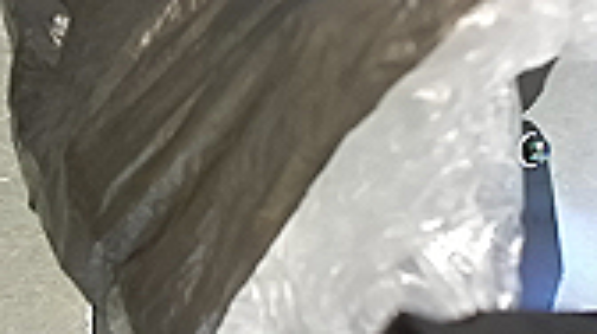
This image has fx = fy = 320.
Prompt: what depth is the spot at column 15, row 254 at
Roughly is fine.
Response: ~18 inches

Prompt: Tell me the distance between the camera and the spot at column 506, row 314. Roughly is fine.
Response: ~3 inches

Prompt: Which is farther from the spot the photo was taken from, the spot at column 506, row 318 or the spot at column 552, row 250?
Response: The spot at column 552, row 250

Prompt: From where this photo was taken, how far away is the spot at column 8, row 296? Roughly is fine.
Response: ~22 inches

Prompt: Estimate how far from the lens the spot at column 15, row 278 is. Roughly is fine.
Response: ~22 inches

